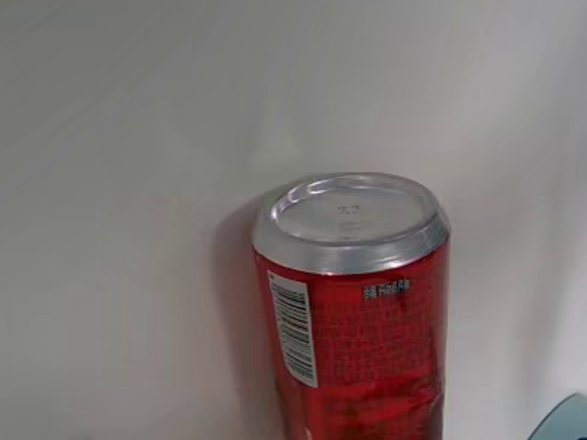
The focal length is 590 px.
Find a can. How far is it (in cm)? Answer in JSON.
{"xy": [355, 297], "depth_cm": 13.7}
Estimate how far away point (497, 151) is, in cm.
24.0
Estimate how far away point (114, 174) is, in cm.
13.2
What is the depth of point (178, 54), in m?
0.132
